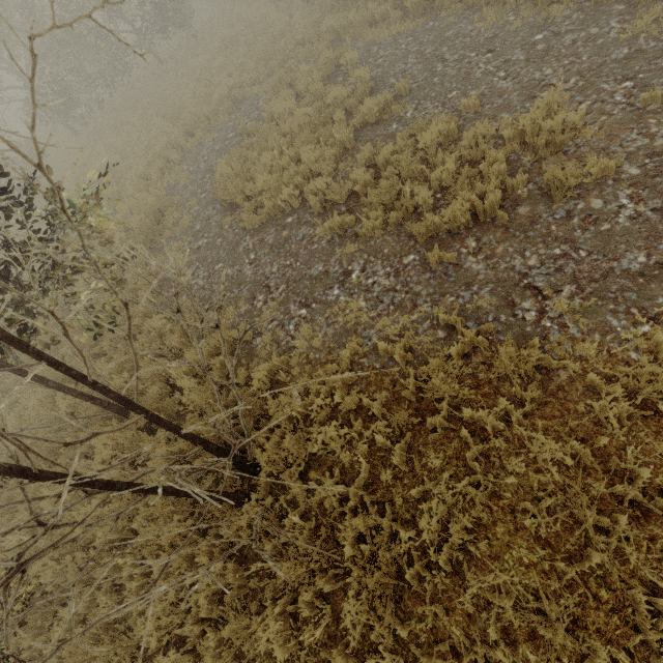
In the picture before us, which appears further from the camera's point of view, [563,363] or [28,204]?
[28,204]

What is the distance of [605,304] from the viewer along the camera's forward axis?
168 inches

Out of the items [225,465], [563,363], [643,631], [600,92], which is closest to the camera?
[643,631]

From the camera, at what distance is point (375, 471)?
4445 mm

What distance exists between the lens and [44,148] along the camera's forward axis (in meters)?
2.63

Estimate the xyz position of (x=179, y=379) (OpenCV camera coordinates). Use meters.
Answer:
(-3.02, 0.96, 6.60)

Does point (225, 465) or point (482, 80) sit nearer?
point (225, 465)

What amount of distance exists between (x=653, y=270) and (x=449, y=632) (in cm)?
490

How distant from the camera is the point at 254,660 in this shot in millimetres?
3969

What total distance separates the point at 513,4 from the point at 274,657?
46.9 ft

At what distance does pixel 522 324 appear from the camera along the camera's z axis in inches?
181

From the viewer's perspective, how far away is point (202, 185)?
11.4 m

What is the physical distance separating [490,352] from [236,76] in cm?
1687

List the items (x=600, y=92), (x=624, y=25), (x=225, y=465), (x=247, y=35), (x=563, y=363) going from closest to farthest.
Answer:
(x=563, y=363) < (x=225, y=465) < (x=600, y=92) < (x=624, y=25) < (x=247, y=35)

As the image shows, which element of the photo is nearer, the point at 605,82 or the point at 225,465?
the point at 225,465

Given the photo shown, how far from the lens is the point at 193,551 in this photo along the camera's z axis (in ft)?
14.6

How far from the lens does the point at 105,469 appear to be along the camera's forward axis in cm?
360

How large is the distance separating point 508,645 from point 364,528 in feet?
5.39

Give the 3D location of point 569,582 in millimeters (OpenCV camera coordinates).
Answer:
(2296, 2426, 3201)

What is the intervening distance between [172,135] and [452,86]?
40.0 feet

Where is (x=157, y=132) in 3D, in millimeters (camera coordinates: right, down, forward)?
(-7929, -9113, 15148)

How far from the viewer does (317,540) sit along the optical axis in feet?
12.9

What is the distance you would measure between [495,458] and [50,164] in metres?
31.6
